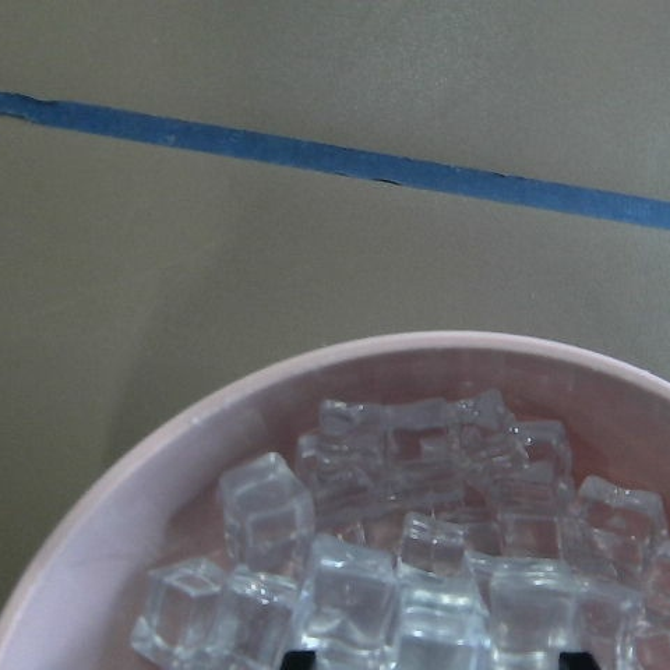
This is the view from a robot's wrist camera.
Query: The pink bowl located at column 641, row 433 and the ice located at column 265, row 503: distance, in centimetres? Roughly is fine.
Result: 10
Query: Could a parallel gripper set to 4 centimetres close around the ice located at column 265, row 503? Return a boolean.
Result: True
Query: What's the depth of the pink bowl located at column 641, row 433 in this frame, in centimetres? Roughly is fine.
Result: 16
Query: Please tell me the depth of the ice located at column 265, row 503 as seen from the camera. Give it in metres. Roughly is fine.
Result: 0.18
